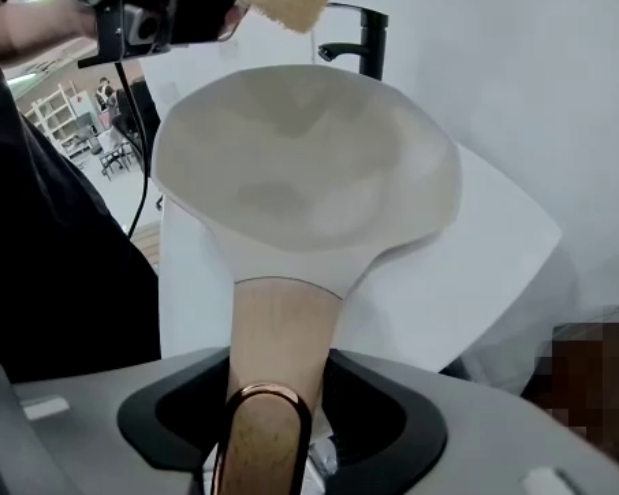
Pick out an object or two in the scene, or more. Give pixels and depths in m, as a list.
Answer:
- single handle [276, 338]: 0.091 m

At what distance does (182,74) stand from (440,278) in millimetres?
720

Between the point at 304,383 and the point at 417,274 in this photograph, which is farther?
the point at 417,274

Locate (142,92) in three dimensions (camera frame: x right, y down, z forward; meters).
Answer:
(-1.074, -1.050, 0.924)

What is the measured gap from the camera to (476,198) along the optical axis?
0.583ft

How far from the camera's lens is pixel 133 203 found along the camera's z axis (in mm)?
1800

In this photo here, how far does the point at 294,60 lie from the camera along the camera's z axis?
506 mm

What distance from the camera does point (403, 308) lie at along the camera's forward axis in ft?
0.36

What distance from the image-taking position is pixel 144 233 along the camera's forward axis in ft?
4.90

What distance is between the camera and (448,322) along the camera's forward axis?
0.11m

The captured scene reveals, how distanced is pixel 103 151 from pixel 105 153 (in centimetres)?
7.6

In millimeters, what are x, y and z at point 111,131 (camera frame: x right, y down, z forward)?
(-2668, -1624, 1880)

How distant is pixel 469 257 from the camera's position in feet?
0.45

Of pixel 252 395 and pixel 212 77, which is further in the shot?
pixel 212 77

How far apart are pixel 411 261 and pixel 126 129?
1.87 metres

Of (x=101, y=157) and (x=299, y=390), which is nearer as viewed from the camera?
(x=299, y=390)

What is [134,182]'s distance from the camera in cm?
203.2
